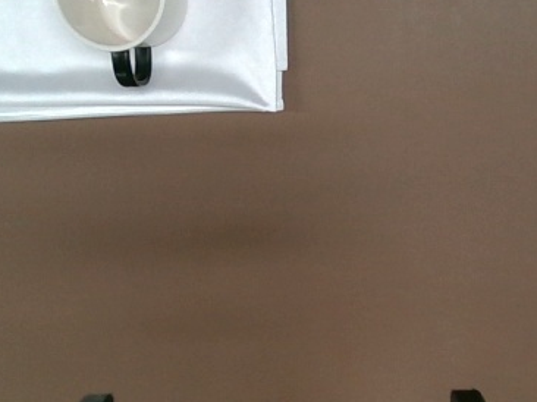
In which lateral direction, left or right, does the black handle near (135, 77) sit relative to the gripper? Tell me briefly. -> Should be left.
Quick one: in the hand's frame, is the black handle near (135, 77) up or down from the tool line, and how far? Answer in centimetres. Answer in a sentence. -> I'd say 12.4 cm up.
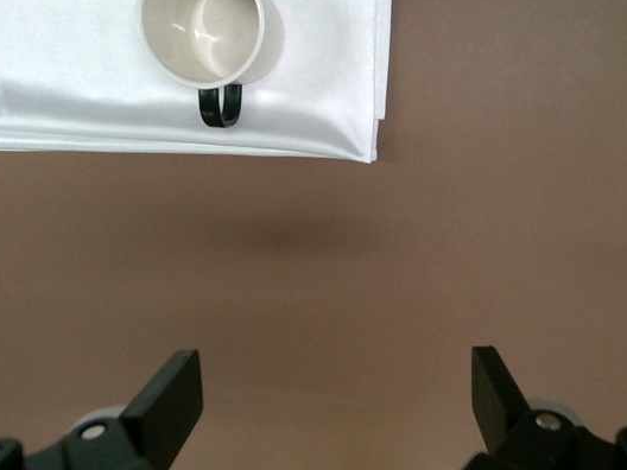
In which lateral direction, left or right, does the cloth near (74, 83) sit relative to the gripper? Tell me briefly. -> Should be left.
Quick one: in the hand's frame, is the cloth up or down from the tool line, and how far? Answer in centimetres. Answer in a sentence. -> I'd say 12.5 cm up.
